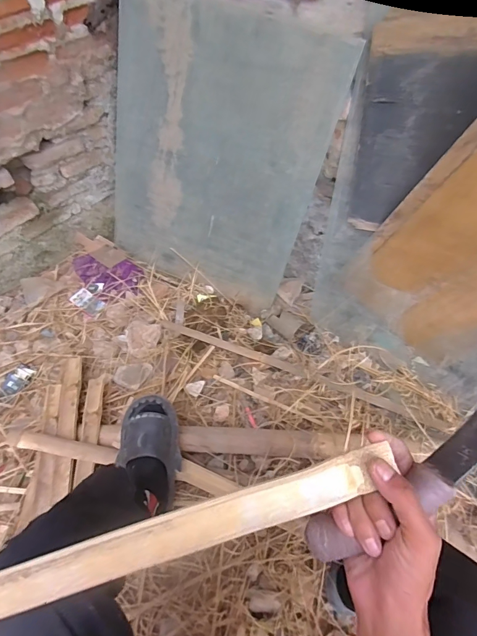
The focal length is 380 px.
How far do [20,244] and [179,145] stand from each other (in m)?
0.63

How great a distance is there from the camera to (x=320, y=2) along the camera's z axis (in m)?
0.80

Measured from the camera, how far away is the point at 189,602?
0.76 m

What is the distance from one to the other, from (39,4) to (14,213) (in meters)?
0.57

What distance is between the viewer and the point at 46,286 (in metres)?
1.26

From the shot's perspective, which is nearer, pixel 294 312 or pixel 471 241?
pixel 471 241

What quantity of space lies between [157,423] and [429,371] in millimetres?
723

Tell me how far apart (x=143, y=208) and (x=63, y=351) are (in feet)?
1.73

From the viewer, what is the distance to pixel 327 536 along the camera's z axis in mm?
330

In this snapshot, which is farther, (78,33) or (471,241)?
(78,33)

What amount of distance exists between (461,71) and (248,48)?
45.9 centimetres

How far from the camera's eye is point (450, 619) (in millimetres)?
315

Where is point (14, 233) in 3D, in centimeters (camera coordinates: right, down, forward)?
(-72.9, -27.6, 121.1)

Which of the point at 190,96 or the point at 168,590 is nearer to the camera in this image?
the point at 168,590

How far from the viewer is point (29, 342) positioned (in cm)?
114.7

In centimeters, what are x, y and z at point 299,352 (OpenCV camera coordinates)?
(17.8, 10.0, 110.1)

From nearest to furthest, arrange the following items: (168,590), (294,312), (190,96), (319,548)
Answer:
(319,548) < (168,590) < (190,96) < (294,312)

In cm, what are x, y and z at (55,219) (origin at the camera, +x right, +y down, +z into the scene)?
(-63.5, -34.3, 129.1)

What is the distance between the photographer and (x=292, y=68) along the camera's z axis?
2.718ft

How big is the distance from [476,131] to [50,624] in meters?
0.88

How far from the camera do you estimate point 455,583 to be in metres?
0.34

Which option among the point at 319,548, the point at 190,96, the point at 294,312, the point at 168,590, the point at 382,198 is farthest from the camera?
the point at 294,312

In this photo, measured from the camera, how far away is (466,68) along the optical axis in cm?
67.0
